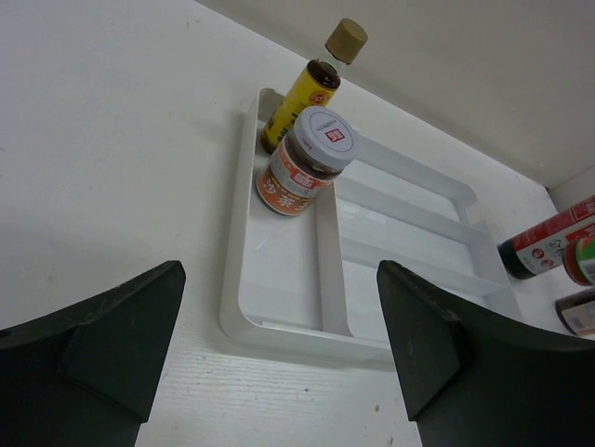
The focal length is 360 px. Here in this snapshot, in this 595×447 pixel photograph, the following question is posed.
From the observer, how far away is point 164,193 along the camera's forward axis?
316 millimetres

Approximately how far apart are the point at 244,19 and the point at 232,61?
0.129 meters

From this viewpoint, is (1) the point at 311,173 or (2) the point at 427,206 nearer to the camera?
(1) the point at 311,173

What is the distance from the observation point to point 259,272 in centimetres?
32.1

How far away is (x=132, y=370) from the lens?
0.104 metres

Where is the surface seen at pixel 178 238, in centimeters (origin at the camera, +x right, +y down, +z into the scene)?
(-9.3, 0.8, 30.0)

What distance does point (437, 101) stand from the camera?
2.170 feet

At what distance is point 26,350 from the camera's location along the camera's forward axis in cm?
6.4

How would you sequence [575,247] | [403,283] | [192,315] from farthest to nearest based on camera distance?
[575,247]
[192,315]
[403,283]

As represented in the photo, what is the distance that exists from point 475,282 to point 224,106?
36.3 centimetres

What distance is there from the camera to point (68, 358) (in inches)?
2.97

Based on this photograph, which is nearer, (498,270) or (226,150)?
(226,150)

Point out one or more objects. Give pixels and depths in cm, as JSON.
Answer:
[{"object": "white divided tray", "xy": [279, 331], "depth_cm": 25.6}]

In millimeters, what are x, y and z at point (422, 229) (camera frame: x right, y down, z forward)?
(174, 1, 477)

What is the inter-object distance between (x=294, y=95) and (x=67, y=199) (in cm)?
21.7

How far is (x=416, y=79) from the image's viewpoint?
2.054 feet

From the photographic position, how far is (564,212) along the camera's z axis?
1.584 ft

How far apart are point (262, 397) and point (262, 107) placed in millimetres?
294
